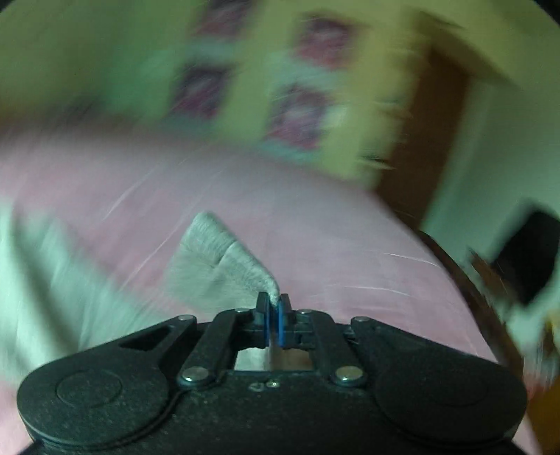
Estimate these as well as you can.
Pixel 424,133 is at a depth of 229 cm.
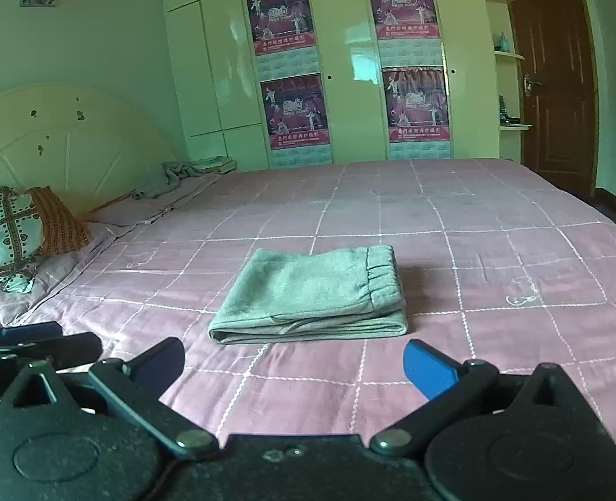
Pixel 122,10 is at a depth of 148 cm.
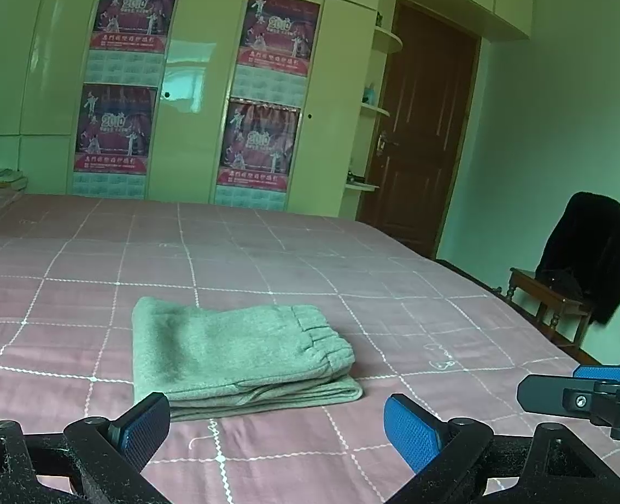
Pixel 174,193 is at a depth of 222 cm.
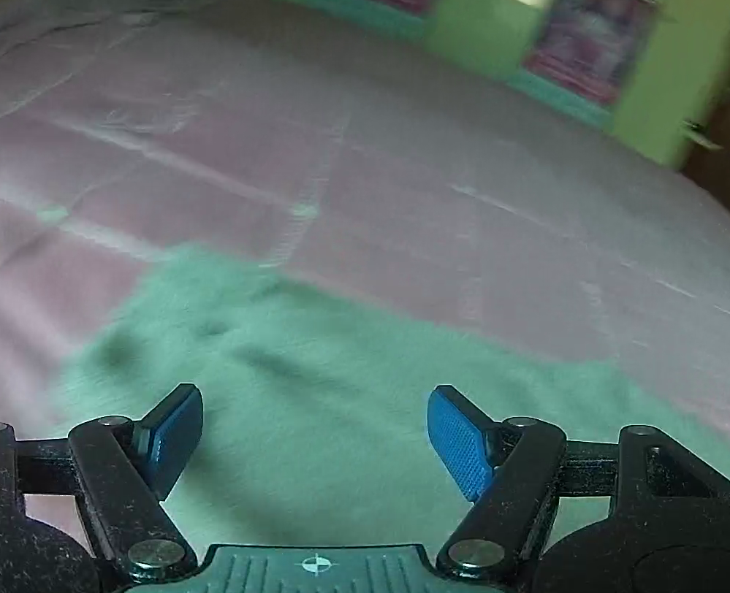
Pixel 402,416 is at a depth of 27 cm.
